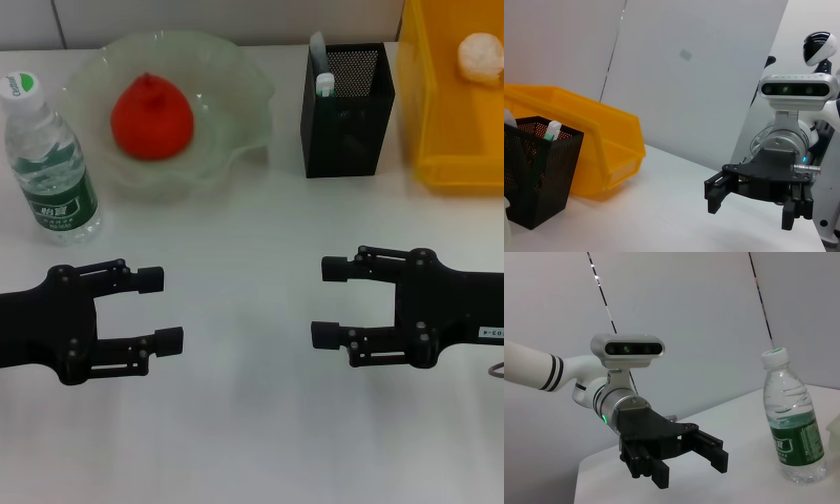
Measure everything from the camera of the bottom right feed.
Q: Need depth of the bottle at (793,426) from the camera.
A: 406 millimeters
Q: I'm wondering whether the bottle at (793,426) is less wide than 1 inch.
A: no
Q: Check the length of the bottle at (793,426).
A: 183 millimeters
